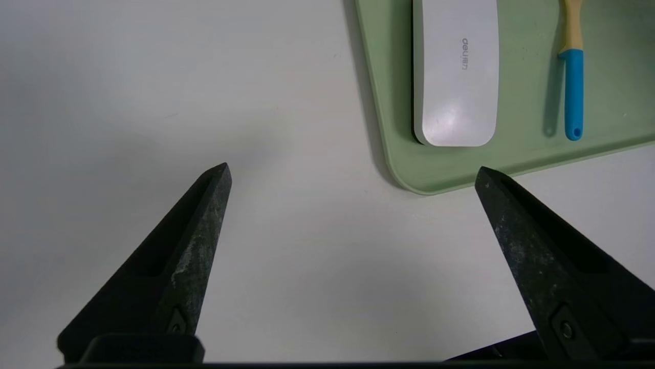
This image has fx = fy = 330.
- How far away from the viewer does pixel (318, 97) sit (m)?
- 0.250 meters.
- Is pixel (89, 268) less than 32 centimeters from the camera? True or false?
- True.
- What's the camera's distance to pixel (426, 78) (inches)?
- 9.1 inches.
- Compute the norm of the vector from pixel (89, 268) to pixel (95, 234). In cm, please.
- 2.4 centimeters.
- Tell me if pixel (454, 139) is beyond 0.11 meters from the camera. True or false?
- True.
